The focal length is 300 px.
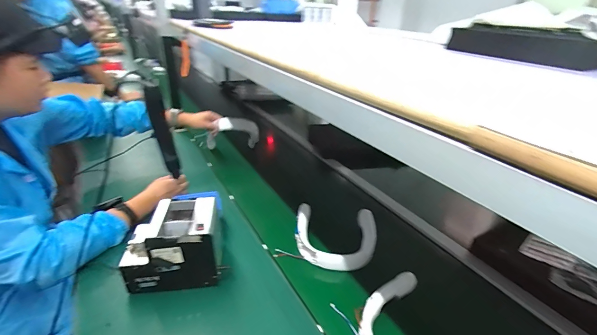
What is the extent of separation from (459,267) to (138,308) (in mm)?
768

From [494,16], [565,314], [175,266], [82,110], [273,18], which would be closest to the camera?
[175,266]

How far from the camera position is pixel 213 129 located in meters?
1.122

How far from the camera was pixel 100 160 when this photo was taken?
105.7cm

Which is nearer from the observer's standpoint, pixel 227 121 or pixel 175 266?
pixel 175 266

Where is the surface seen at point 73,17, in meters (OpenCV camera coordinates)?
(-0.485, -0.325, 0.654)

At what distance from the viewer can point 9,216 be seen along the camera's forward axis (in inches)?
23.05

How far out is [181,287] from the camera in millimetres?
634

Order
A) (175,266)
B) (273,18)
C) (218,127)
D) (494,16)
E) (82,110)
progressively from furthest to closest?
1. (273,18)
2. (218,127)
3. (82,110)
4. (494,16)
5. (175,266)

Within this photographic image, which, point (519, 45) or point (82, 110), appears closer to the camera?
point (519, 45)

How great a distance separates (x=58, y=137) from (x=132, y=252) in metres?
0.496

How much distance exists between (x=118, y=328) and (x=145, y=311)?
4.9cm

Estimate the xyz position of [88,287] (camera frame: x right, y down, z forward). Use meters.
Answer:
(-0.452, 0.259, 0.652)

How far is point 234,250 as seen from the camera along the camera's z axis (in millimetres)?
740

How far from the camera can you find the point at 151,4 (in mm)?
2191

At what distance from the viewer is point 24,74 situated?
601mm

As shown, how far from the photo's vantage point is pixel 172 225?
62.6cm

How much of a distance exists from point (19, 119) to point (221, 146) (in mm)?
639

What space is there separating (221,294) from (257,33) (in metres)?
1.332

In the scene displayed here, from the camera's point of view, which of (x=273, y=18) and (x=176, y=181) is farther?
(x=273, y=18)

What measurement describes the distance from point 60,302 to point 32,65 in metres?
0.545

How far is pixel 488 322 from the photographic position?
720 millimetres

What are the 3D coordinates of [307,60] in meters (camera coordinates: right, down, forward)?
(0.055, -0.637, 1.807)
